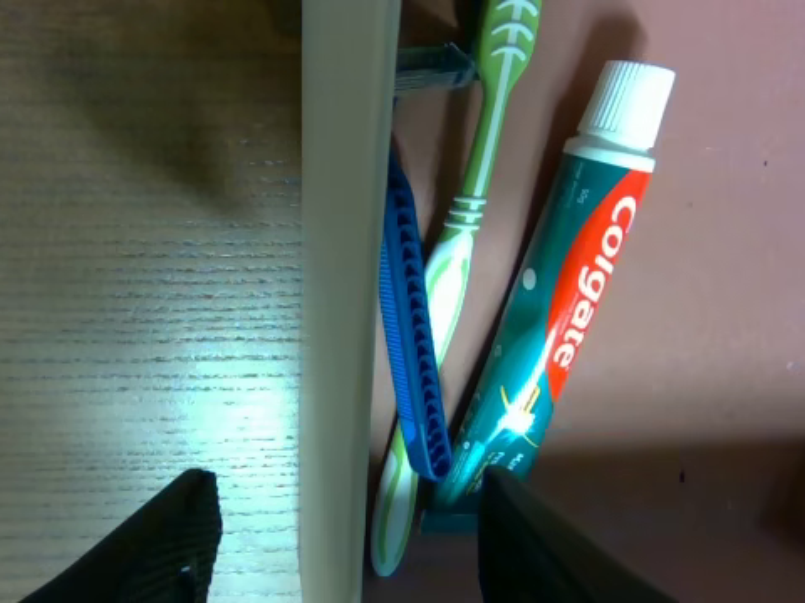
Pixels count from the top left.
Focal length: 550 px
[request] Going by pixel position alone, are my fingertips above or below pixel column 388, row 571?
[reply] The fingertips appear above pixel column 388, row 571 in the photo.
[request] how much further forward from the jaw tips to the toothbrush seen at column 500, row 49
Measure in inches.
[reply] About 2.8 inches along the axis.
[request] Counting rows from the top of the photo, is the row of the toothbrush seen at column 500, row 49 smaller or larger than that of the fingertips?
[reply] The row number is smaller for the toothbrush seen at column 500, row 49.
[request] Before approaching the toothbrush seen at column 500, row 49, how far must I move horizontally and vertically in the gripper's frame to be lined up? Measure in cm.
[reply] It's 4.0 centimeters to the right and 7.0 centimeters up.
